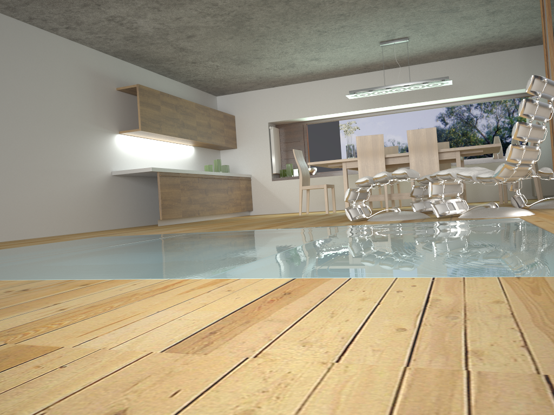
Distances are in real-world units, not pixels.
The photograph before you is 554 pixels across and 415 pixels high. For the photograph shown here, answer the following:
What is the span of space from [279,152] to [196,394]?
9.08 m

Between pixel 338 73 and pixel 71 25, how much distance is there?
15.0 feet

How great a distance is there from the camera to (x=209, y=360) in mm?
682

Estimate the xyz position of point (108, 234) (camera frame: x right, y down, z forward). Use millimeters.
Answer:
(-1799, 440, 5120)

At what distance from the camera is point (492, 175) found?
349 centimetres

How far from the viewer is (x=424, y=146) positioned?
19.7ft

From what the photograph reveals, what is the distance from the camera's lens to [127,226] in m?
6.86

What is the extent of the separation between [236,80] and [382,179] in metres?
5.18

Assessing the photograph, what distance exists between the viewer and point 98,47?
21.1 feet

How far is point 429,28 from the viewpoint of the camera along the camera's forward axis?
6.53 meters

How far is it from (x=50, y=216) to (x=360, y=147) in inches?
154

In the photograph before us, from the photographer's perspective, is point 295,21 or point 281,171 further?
point 281,171

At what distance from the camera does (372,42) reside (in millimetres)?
6990

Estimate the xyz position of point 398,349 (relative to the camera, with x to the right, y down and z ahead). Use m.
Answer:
(0.17, 0.22, 0.67)

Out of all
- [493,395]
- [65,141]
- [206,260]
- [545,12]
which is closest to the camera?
[493,395]

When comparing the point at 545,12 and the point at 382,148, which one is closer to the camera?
the point at 545,12

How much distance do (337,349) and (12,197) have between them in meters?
5.32

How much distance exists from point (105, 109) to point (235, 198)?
297cm

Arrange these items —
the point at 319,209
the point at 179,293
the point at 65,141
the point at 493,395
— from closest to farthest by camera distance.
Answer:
the point at 493,395 → the point at 179,293 → the point at 65,141 → the point at 319,209

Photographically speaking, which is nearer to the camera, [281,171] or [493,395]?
[493,395]

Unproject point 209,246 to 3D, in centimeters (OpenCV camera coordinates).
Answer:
(-37, 30, 267)

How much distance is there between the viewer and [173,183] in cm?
689

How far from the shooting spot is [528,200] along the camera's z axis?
7.21 m
